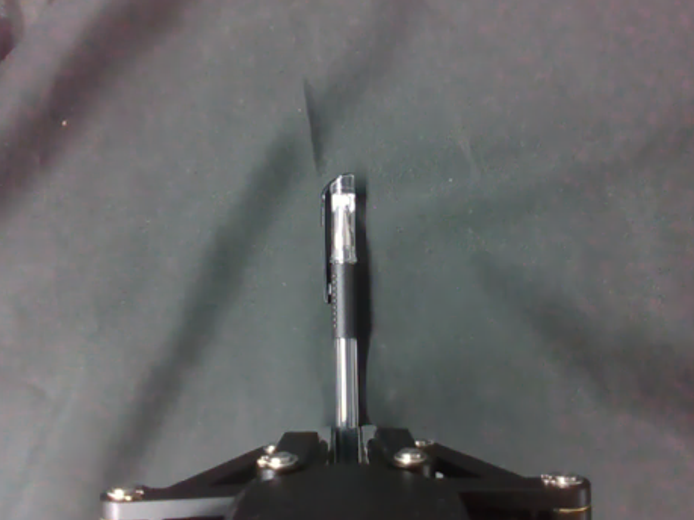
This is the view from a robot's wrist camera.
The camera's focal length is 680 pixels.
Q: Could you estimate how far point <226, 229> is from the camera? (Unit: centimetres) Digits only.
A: 29.4
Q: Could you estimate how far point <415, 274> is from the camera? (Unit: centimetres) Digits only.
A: 29.2
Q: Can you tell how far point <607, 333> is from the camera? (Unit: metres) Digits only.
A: 0.287
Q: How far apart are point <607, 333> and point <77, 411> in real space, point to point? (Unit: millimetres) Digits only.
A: 222
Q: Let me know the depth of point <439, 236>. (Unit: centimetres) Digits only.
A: 29.4
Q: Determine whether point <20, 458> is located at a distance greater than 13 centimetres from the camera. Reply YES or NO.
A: YES
